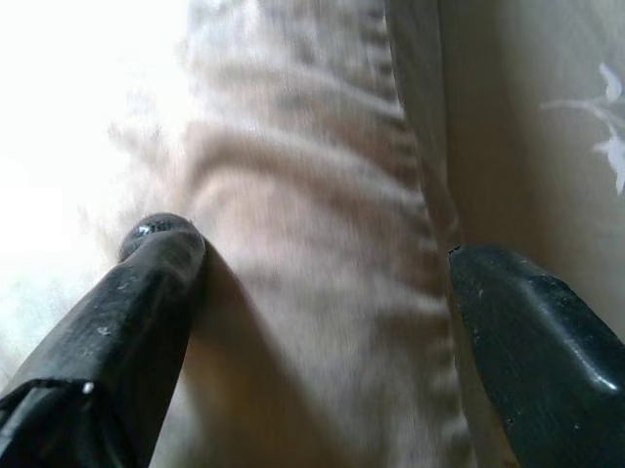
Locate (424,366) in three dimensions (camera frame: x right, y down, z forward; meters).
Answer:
(0.027, 0.032, 0.094)

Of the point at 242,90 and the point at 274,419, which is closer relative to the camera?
the point at 274,419

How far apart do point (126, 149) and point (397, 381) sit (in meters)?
0.10

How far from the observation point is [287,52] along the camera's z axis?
122mm

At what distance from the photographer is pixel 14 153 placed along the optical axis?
0.426 feet

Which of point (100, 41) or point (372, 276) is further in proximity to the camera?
point (100, 41)

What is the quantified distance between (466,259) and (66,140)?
12.5 cm

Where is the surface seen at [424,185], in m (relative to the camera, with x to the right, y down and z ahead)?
(0.037, -0.016, 0.128)

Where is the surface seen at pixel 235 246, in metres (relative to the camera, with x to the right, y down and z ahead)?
(-0.020, 0.003, 0.101)

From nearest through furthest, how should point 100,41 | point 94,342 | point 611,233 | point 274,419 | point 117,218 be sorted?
1. point 94,342
2. point 274,419
3. point 117,218
4. point 100,41
5. point 611,233

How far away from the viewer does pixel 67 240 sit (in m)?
0.11

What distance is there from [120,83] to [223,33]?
1.48 inches

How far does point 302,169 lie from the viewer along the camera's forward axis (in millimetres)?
107

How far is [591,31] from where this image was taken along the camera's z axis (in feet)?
0.78

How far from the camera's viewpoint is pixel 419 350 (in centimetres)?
9.5

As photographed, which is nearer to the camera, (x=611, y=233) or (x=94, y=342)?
(x=94, y=342)

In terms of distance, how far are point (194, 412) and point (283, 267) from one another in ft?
0.13

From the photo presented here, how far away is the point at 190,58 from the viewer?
0.406 ft

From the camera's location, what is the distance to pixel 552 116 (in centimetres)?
23.1

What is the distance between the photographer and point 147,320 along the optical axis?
6.4 cm

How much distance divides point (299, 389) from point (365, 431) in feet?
0.06

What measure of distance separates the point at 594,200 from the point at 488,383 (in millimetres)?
192

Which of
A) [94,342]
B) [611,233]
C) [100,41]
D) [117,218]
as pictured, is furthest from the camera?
[611,233]
